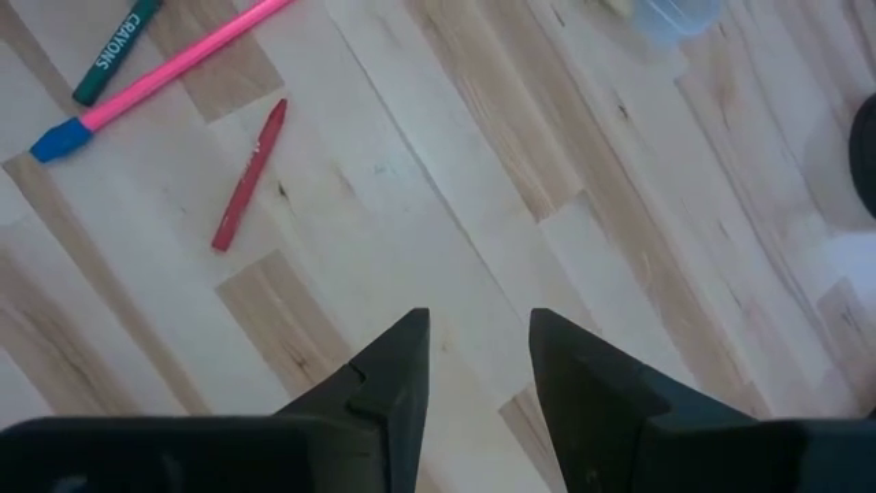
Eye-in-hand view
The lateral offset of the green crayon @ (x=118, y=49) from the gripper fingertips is 16.8 centimetres left.
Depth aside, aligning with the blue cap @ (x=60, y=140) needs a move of 18.8 centimetres left and 3.1 centimetres up.
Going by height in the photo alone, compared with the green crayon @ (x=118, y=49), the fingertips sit lower.
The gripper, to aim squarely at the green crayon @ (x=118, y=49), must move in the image up.
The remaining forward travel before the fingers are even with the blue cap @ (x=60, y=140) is 11.5 centimetres.
